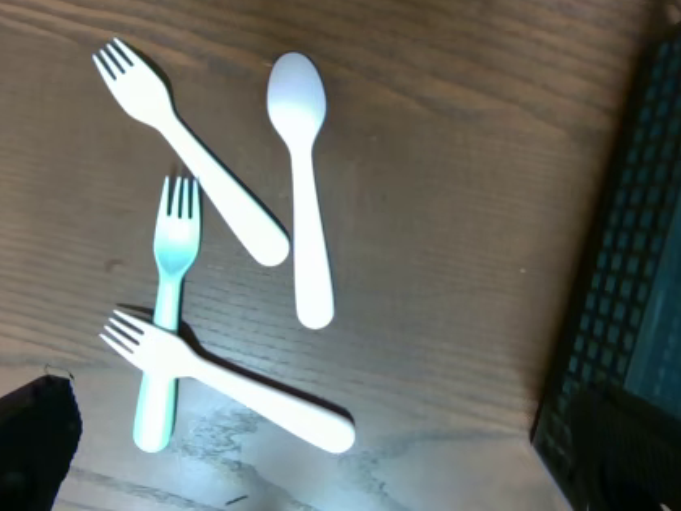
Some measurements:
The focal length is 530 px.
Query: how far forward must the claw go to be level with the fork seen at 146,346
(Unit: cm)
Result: 16.8 centimetres along the approach axis.
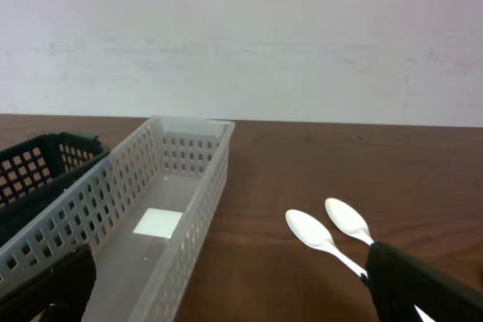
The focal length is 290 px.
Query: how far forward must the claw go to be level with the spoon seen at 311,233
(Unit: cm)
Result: 19.8 centimetres along the approach axis.
